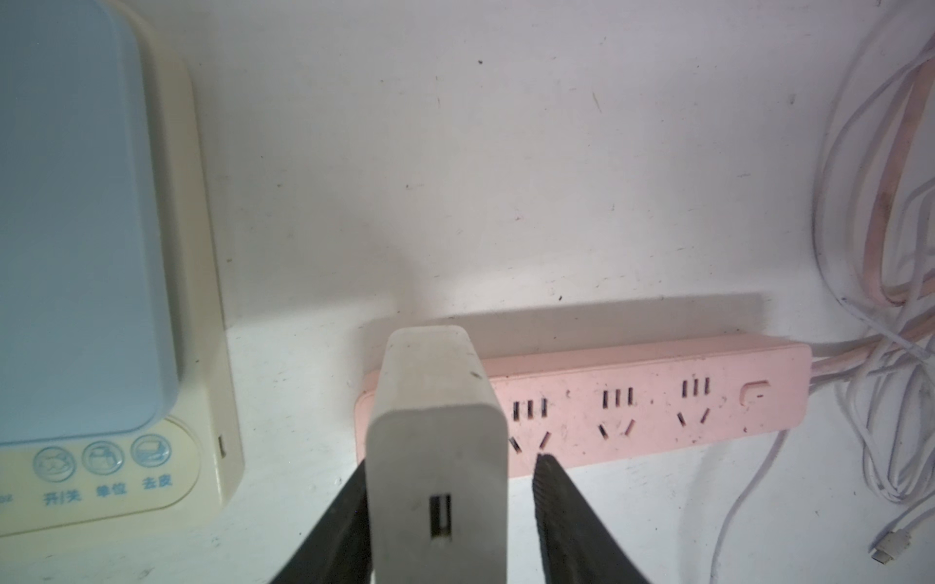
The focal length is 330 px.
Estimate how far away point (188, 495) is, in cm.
12.5
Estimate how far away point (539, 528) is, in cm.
9.0
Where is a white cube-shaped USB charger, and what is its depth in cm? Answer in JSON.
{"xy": [436, 432], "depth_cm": 7.0}
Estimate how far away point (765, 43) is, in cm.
17.4
